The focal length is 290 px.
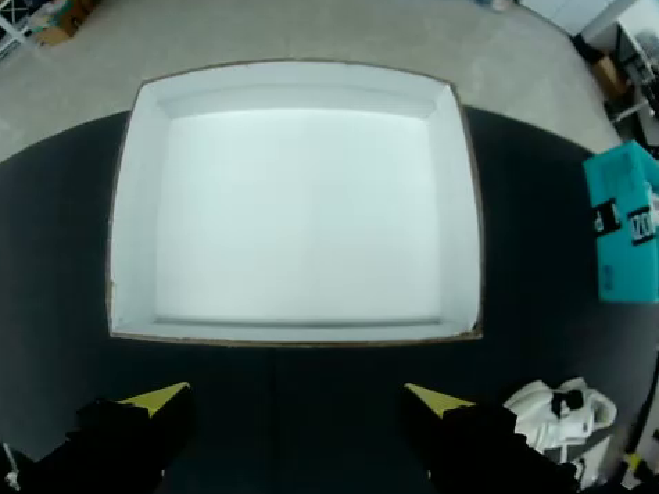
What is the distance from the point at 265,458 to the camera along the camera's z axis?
0.316 metres

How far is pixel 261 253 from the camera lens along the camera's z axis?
0.343 meters

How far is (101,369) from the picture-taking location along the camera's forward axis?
0.304m

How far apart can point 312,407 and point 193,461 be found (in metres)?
0.203

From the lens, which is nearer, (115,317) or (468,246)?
(115,317)

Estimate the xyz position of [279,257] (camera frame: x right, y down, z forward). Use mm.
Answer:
(-59, 12, 345)

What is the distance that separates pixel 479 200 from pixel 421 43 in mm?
341

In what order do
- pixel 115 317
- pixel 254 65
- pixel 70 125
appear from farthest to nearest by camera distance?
pixel 70 125 → pixel 254 65 → pixel 115 317

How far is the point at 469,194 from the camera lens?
288mm

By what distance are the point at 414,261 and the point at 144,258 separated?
0.331 meters

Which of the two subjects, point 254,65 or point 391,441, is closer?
point 254,65

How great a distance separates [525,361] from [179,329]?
49.8 cm

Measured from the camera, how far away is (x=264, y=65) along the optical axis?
0.277 metres

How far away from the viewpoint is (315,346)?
248 mm

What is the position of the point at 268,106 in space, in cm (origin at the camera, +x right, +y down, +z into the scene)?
(-7.7, -19.2, 35.8)

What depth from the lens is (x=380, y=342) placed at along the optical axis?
25.2cm

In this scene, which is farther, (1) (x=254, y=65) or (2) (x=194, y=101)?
(2) (x=194, y=101)

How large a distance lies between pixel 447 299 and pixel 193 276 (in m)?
0.315

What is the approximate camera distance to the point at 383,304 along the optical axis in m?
0.351

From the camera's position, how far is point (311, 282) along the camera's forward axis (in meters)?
0.345

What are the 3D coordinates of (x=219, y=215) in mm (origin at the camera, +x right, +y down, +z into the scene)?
(-134, -41, 343)

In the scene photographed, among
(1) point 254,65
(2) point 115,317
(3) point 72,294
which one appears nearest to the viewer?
(2) point 115,317

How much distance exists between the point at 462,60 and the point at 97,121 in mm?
645
